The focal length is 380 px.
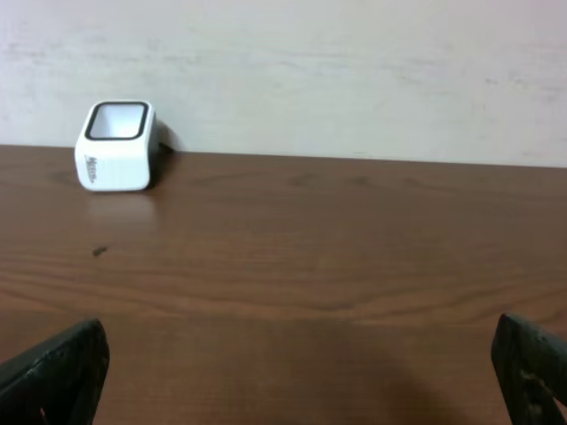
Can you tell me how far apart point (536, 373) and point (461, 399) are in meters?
0.22

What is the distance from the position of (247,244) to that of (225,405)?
0.593 ft

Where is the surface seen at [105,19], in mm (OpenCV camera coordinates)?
(-242, -263, 523)

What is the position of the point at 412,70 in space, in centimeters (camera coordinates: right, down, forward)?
(18.4, -20.2, 53.6)

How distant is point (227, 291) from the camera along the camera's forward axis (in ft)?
1.15

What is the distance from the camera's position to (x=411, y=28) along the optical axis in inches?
20.07

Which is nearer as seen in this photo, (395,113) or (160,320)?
(160,320)

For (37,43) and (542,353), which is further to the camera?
(37,43)

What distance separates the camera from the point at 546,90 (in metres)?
0.54

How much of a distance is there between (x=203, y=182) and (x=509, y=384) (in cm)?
47.6

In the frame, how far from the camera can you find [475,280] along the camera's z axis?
14.48 inches

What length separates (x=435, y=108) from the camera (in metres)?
0.56

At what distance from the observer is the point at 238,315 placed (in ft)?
1.06

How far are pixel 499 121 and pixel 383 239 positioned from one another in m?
0.31

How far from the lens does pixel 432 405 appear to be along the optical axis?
10.11 inches

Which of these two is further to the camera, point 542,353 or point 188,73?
point 188,73

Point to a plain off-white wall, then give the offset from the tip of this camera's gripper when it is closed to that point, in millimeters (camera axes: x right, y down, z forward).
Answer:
(392, 71), offset (153, -235, 444)

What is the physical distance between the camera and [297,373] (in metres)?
0.28
